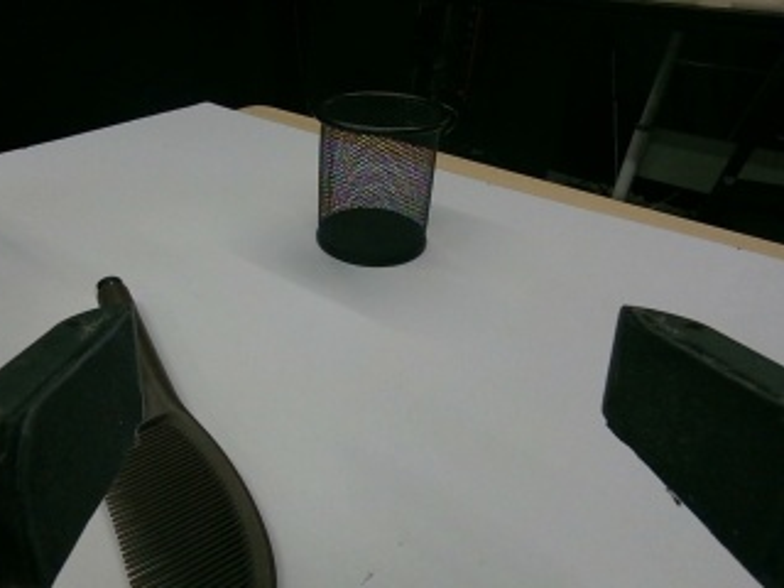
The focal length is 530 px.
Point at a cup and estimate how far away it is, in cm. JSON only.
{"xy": [385, 140], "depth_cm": 32.2}
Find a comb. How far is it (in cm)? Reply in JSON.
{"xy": [182, 508], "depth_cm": 21.0}
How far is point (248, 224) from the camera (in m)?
0.42
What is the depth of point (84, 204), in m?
0.44
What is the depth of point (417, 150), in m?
0.33
